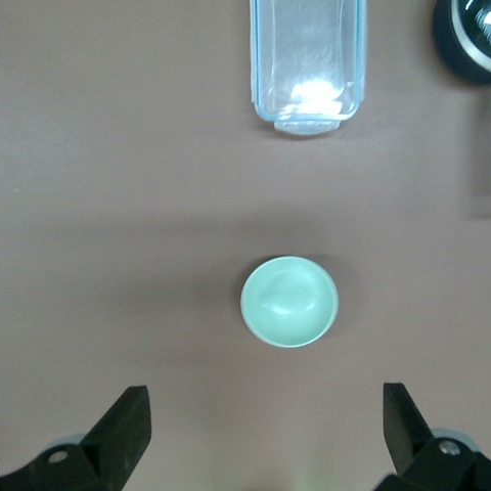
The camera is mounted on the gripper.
Question: Would the hand remain short of the green bowl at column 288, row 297 following a 600mm forward move along its axis?
a) No
b) Yes
Answer: a

Question: How far do I shift left or right to line up with the green bowl?
Answer: 9mm to the right

